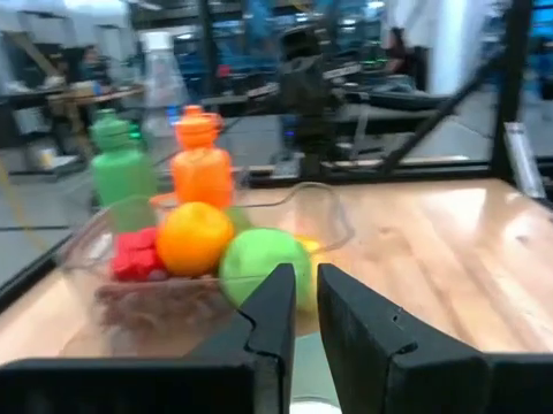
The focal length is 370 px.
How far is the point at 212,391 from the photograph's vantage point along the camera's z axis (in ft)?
0.116

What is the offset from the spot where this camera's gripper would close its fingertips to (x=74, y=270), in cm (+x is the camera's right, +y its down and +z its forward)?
(-18.3, 3.5, 20.7)

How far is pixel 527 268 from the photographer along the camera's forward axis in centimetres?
43.6

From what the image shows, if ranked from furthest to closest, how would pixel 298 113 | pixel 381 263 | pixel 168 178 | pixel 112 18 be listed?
pixel 112 18
pixel 298 113
pixel 168 178
pixel 381 263

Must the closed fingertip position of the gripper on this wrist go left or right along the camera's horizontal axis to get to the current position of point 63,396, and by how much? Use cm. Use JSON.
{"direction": "left", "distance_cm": 2.9}

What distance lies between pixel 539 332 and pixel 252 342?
1.252 ft

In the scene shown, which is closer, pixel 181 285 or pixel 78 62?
pixel 181 285

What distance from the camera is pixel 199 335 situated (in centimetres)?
34.3

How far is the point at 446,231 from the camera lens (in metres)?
0.537

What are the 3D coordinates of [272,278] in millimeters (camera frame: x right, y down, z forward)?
(-1, 18, 94)

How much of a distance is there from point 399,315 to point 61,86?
188.93 inches

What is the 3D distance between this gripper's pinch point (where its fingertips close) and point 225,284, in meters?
0.195

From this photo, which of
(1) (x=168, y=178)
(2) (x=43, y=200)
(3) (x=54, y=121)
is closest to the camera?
(1) (x=168, y=178)

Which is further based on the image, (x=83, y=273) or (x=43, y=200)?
(x=43, y=200)

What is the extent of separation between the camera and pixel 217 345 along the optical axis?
0.061 meters

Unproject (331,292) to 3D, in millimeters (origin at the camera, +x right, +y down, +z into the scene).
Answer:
(13, 20, 88)

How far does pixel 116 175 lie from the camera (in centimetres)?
49.0

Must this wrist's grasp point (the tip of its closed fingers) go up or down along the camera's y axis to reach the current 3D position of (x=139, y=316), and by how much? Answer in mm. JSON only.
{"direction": "down", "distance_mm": 77}

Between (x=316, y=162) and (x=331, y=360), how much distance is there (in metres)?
0.692

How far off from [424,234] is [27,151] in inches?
181.68

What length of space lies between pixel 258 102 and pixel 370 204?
26.40 inches

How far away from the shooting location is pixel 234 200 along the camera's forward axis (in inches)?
20.19

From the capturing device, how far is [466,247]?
0.491m

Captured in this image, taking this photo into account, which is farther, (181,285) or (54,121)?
(54,121)

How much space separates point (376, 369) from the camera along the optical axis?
6.3cm

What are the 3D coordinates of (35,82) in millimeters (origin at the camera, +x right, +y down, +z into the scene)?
(-2678, -1387, 4065)

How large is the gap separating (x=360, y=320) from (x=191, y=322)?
0.289m
